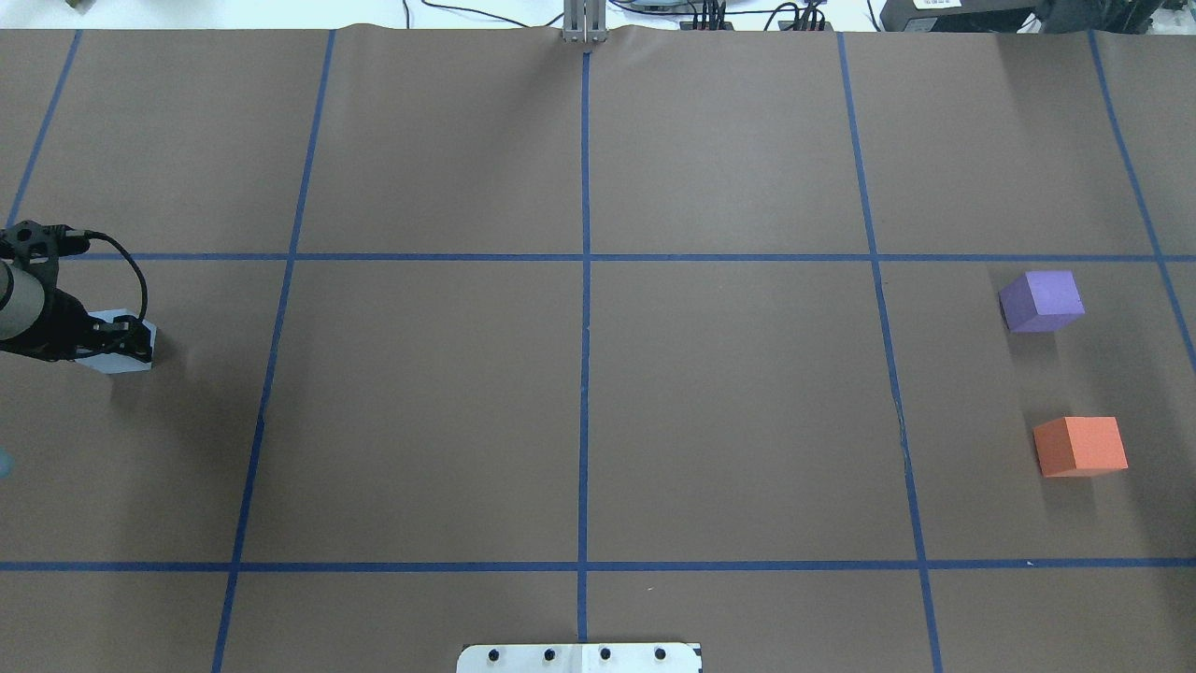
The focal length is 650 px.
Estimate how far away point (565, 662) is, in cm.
70.8
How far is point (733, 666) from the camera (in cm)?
72.1
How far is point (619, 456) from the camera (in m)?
0.801
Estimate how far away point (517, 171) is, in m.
0.949
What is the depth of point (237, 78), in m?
1.002
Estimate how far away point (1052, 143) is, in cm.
98.0
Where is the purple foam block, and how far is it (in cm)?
(1034, 302), 82.7 cm
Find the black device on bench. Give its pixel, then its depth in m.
(1008, 16), 1.133 m
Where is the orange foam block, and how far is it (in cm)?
(1068, 446), 76.0 cm
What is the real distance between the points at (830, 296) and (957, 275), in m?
0.182
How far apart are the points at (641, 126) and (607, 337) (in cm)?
34.6
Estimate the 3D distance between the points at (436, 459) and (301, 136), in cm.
54.2
